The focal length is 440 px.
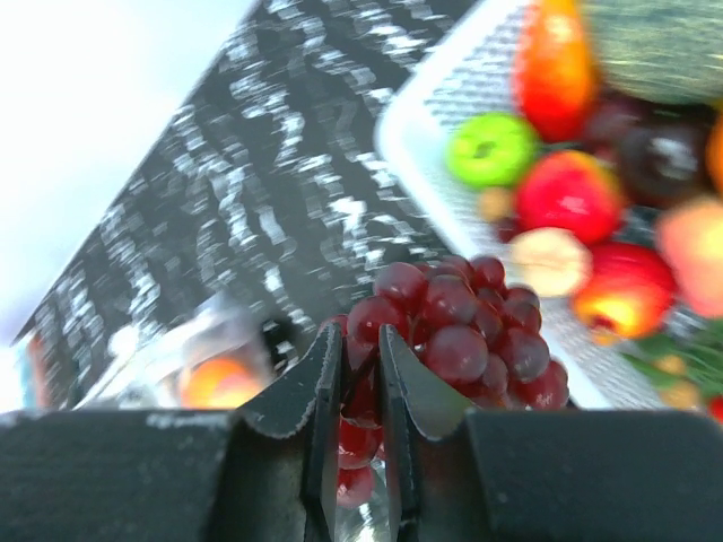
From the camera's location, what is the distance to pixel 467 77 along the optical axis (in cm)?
33.6

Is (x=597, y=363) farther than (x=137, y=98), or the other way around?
(x=137, y=98)

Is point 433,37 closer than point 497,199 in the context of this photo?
No

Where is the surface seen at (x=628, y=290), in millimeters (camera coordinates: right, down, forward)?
(164, 9, 273)

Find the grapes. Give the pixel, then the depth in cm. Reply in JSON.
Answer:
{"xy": [452, 329], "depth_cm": 15.1}

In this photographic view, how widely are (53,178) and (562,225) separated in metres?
0.696

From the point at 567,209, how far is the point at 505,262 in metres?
0.053

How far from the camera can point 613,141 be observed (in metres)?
0.298

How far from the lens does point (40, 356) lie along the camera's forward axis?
0.771 m

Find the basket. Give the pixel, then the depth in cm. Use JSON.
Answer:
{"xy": [440, 92], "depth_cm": 33.6}

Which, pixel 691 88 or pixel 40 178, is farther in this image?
pixel 40 178

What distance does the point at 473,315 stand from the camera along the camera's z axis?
6.36 inches

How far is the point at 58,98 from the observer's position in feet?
1.865

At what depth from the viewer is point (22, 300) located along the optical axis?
78.0 centimetres

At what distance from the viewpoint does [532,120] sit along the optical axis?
339 millimetres

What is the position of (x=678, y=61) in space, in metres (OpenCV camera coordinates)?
(0.153, -0.105, 0.214)

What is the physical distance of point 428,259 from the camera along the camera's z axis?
1.387 ft

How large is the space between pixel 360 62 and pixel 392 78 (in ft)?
0.169

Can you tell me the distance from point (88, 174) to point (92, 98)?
0.419ft
